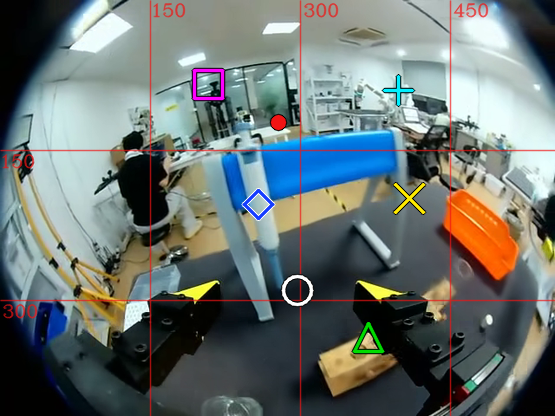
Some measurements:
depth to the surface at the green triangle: 18.0 cm
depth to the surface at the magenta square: 394.6 cm
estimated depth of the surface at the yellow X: 53.3 cm
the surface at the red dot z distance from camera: 523.3 cm
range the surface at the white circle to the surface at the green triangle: 18.4 cm
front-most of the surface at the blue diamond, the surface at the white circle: The surface at the blue diamond
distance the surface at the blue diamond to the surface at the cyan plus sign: 356.0 cm
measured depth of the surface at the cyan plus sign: 218.8 cm
